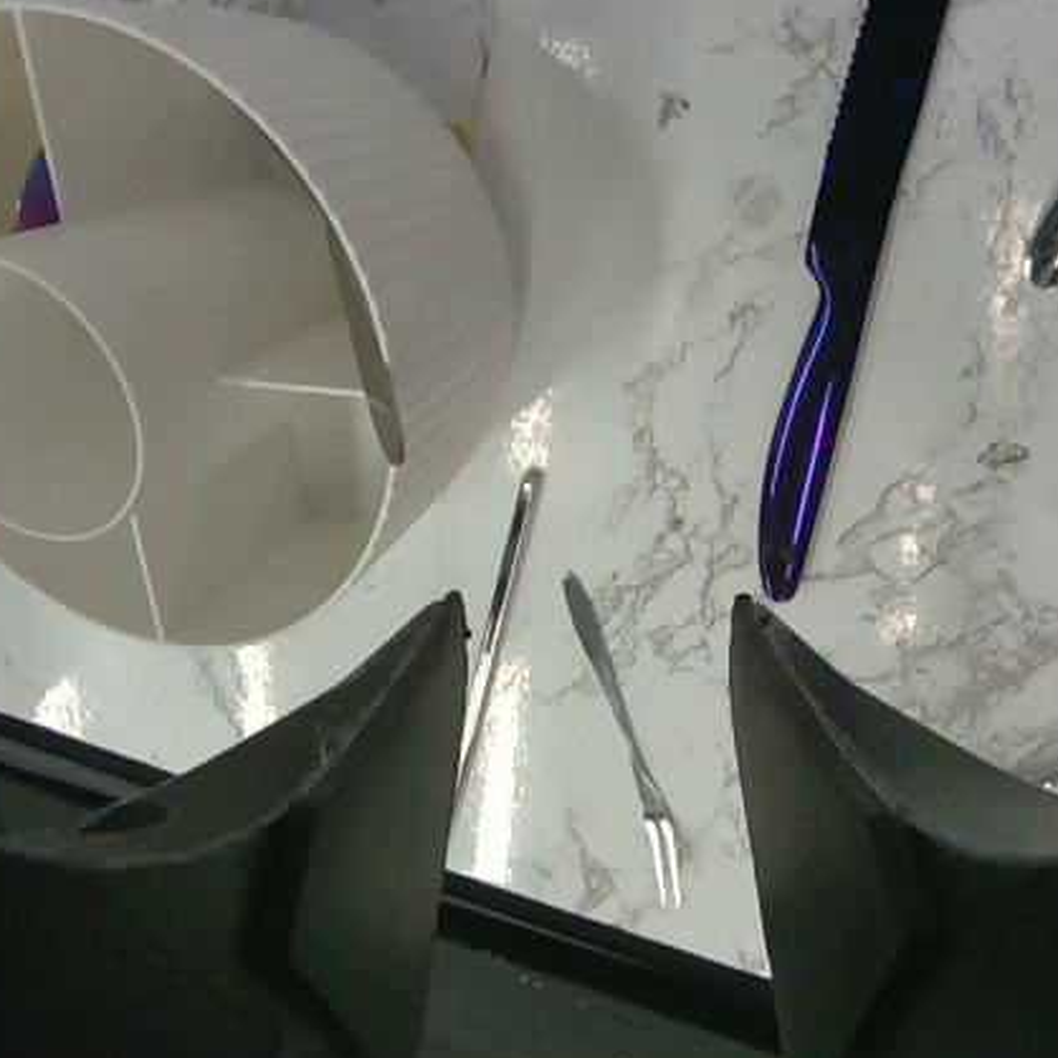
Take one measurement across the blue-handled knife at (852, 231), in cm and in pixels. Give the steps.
Real size ≈ 1.8 cm
Edge pixels: (812, 221), (883, 239)
Size in the image = sqrt((883 - 812)^2 + (239 - 221)^2) = 73 px
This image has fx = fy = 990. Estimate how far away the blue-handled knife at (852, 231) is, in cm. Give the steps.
Distance from the camera = focal length * real size / size in the image = 990 * 1.8 / 73 = 24.4 cm
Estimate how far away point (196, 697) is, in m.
0.400
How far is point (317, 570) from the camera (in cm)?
26.4
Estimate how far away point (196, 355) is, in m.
0.206
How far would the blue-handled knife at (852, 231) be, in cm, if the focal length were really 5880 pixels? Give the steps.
Distance from the camera = focal length * real size / size in the image = 5880 * 1.8 / 73 = 145.0 cm
